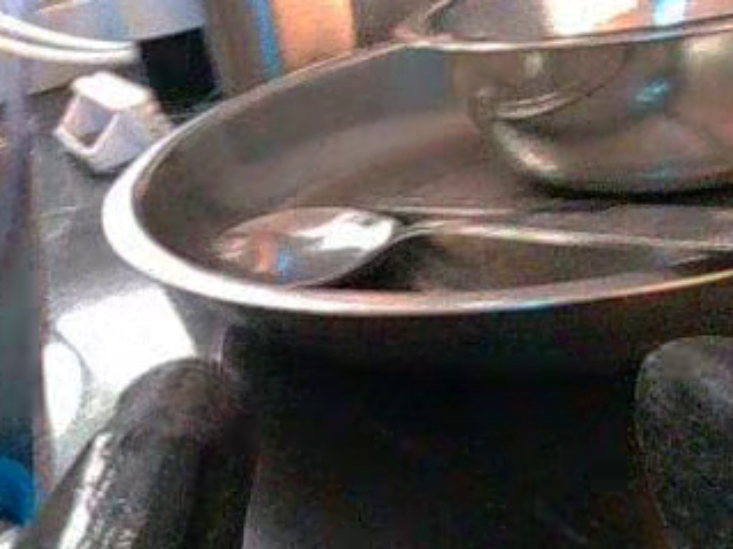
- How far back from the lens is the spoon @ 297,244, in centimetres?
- 21.5 centimeters
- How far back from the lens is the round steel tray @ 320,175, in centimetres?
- 25.9 centimeters
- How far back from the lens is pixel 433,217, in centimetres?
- 20.9 centimeters
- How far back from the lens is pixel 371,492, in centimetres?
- 14.2 centimeters
